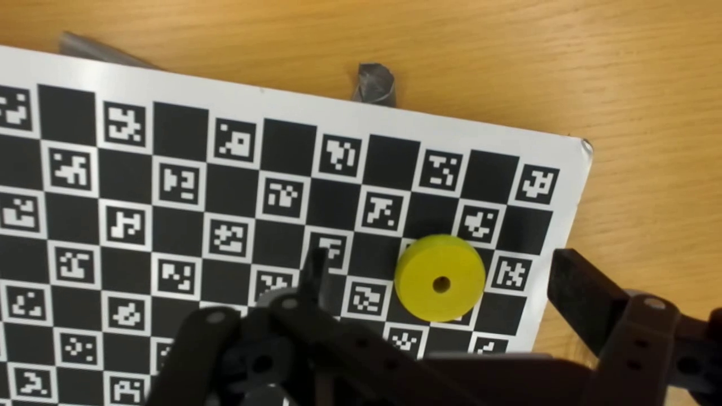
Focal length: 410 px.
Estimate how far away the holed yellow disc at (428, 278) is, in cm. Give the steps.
Actual span: about 3.6 cm
Edges: (395, 278), (484, 278)
Span in the image = 484 - 395 = 89 px
Depth = focal length * actual span / span in the image = 410 * 3.6 / 89 = 16.6 cm
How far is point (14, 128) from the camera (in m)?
0.15
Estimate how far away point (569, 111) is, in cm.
18.0
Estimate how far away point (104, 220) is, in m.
0.16
